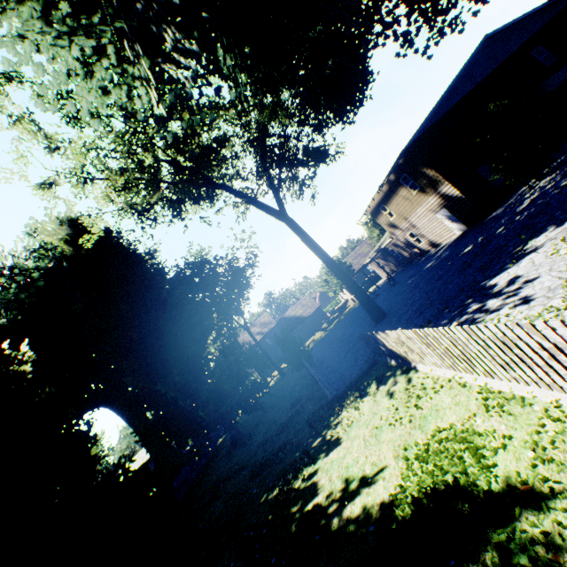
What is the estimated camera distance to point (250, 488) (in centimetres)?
1055

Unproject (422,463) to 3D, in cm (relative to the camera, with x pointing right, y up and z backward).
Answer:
(237, -308, -484)

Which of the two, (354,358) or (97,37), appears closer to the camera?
(97,37)

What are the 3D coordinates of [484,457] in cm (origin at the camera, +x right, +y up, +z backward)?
(279, -242, -394)

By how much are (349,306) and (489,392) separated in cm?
3908

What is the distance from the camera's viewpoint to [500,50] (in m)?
20.7

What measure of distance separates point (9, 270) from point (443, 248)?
4191cm

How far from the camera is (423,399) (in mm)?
6488

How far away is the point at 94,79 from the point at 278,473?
43.8 ft

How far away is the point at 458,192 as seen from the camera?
18719 mm

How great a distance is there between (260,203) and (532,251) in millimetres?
15136

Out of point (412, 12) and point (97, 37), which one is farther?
point (412, 12)

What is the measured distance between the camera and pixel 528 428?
3861mm

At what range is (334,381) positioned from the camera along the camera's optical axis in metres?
13.9

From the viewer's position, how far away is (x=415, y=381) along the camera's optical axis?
293 inches

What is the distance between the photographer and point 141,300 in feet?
75.5

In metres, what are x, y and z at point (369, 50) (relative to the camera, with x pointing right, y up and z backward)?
(5.41, 14.63, -17.77)

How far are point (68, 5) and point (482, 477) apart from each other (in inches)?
462

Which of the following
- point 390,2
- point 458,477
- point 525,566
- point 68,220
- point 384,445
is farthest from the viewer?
point 68,220

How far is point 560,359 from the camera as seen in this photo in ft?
11.0

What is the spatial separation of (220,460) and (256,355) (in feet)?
45.4

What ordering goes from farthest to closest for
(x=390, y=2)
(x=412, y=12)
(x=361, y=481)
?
(x=390, y=2) → (x=412, y=12) → (x=361, y=481)
